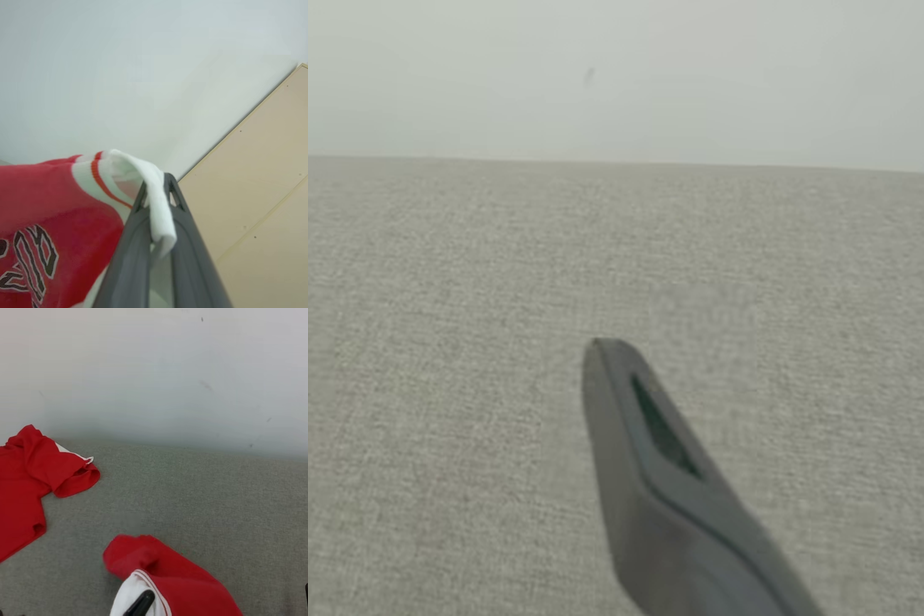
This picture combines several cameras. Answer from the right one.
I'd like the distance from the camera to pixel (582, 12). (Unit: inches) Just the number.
22.1

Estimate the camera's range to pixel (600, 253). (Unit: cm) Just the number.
32.1

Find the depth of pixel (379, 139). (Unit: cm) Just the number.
61.1

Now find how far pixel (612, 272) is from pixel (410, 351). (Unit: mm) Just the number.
85

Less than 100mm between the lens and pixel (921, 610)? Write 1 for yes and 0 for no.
0

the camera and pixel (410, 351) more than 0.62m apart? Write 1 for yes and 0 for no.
0

